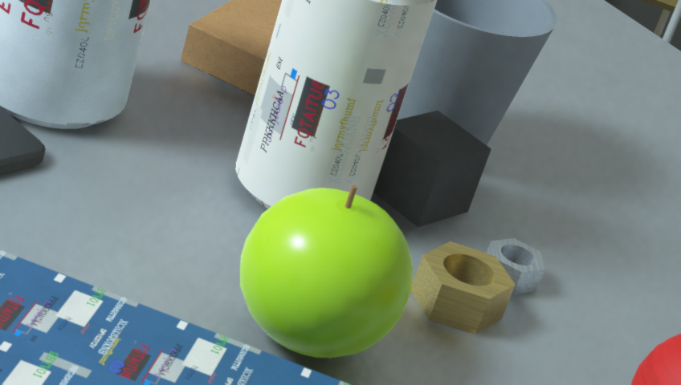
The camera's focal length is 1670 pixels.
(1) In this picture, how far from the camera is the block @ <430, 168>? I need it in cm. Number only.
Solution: 80.9
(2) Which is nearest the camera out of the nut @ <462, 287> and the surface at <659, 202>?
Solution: nut @ <462, 287>
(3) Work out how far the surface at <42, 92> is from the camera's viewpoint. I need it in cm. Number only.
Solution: 79.1
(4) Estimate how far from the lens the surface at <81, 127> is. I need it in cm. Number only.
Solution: 81.5
